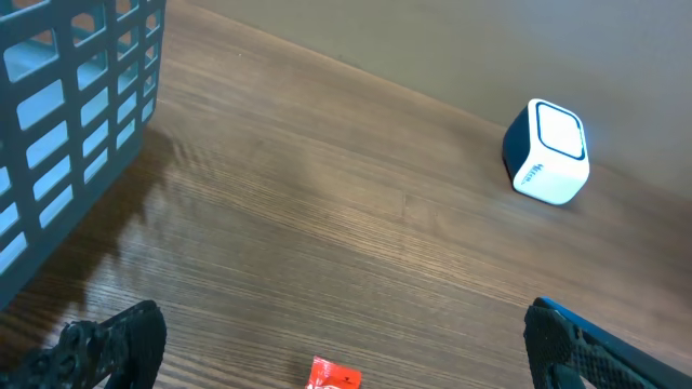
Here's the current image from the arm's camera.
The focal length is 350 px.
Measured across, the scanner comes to 4.6 in.
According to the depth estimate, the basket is 6.7 in from the camera.
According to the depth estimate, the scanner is 17.3 in from the camera.
